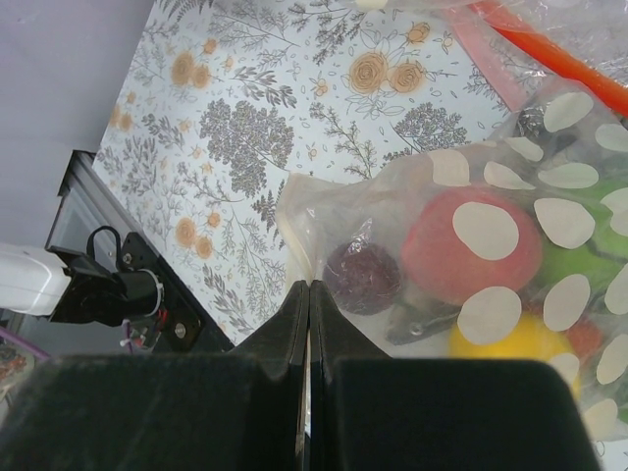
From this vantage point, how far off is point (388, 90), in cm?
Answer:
About 35.7 cm.
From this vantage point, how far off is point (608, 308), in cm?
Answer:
About 22.1 cm.
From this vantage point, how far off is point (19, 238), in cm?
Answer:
About 69.3 cm.
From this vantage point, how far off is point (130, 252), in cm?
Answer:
About 56.6 cm.
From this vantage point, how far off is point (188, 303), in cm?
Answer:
About 50.3 cm.
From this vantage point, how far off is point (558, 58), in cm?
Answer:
About 26.8 cm.
